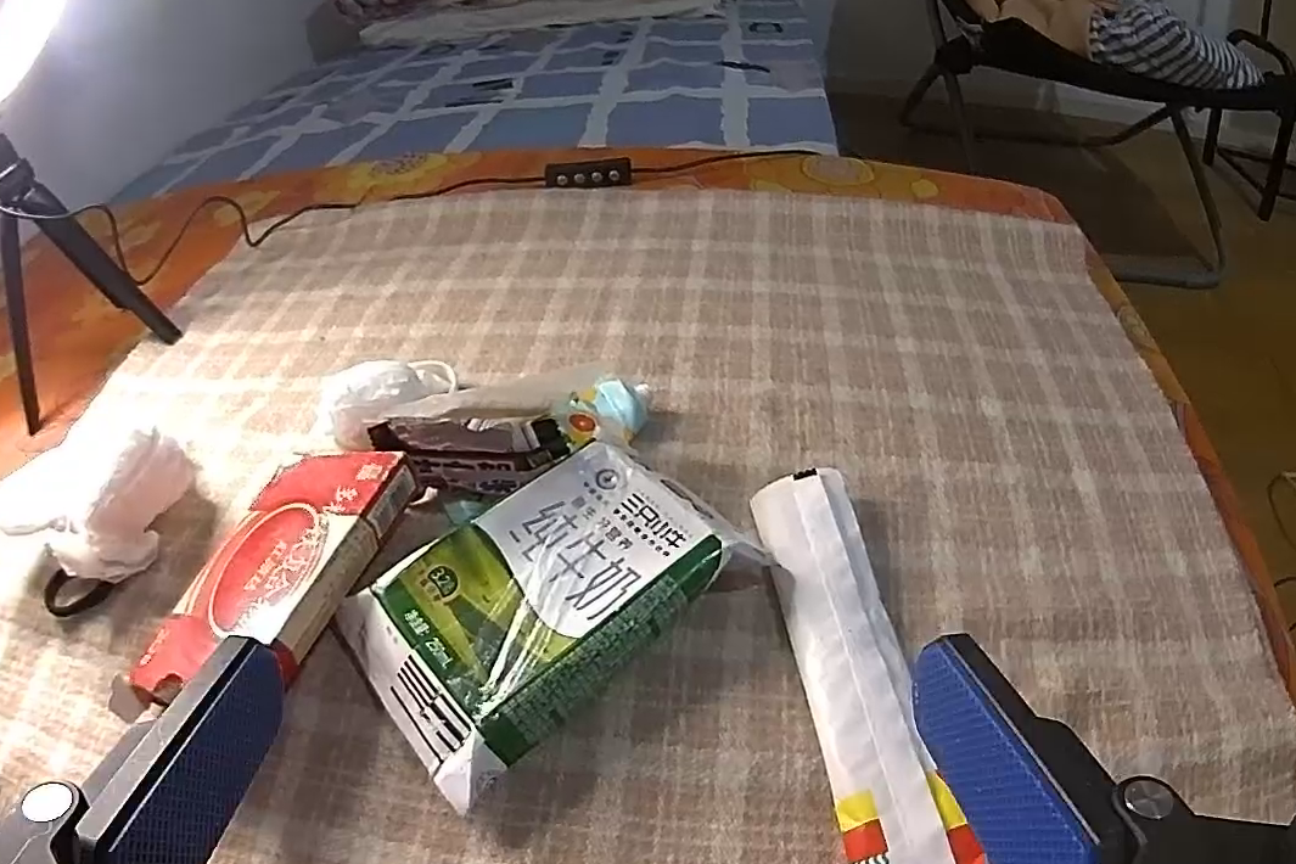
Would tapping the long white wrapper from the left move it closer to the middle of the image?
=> No.
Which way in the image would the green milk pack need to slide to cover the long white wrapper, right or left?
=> Right.
